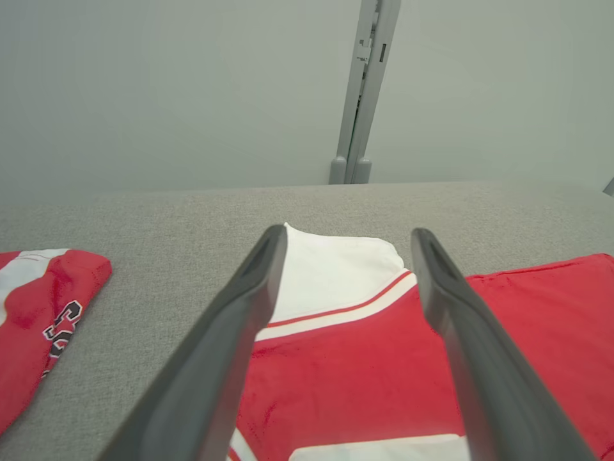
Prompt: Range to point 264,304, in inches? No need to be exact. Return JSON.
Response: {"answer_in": 3}

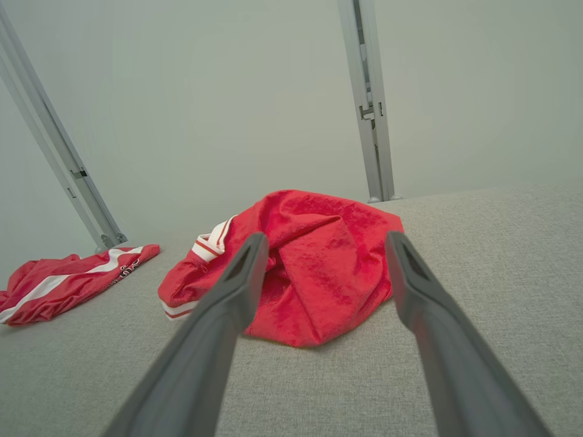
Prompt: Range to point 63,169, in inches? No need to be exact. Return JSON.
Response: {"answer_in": 40}

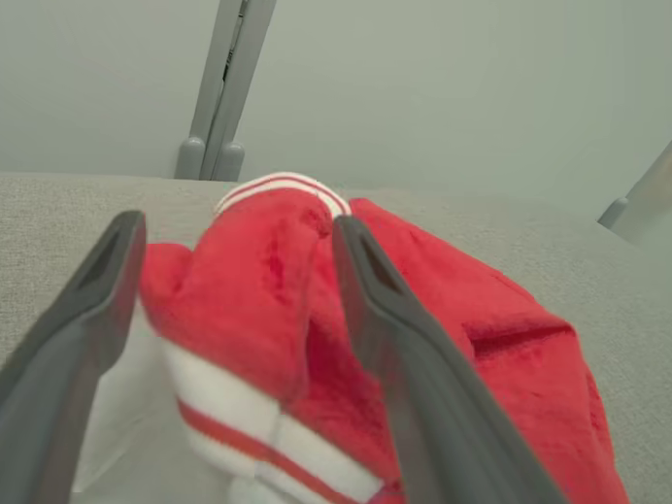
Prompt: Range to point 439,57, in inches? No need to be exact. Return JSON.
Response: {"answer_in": 31}

